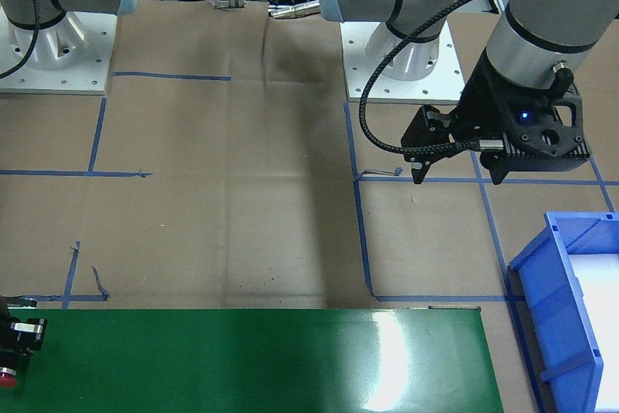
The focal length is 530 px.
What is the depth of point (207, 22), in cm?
117.0
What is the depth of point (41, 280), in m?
0.857
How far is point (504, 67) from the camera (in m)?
0.435
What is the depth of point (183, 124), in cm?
103.1
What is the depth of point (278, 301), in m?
0.856
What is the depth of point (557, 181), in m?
1.000
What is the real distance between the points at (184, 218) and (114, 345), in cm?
26.8
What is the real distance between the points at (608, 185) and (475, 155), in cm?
25.3
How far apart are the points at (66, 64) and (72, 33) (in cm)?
6.2
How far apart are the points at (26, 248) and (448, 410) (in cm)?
70.5
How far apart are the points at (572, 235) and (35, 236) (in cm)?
88.3
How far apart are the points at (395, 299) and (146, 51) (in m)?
0.723
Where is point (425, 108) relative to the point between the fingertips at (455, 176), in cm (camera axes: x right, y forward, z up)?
-6.0, -8.5, 6.0
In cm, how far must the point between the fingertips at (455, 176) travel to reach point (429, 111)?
12.0
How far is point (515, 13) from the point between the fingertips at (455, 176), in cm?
22.3
